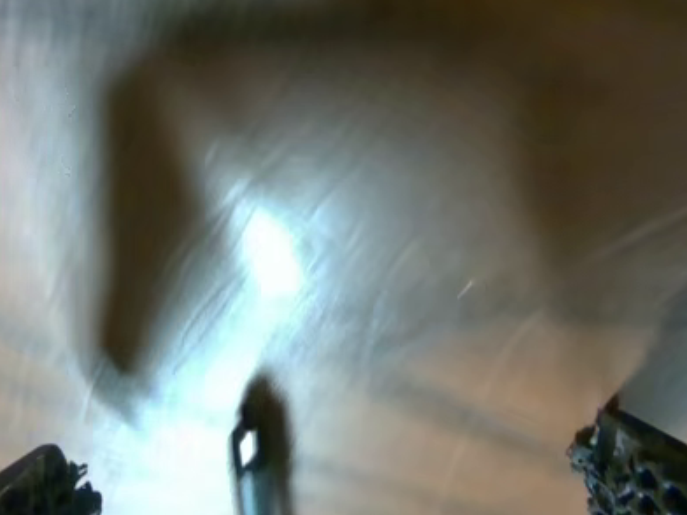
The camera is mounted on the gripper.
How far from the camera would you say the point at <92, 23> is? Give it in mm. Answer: 63 mm.
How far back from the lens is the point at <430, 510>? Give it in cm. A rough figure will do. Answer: 11 cm.
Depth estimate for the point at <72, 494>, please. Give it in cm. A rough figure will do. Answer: 9 cm.
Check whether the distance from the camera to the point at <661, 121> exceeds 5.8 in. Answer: No.
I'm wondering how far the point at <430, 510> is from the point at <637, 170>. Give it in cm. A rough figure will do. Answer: 8 cm.
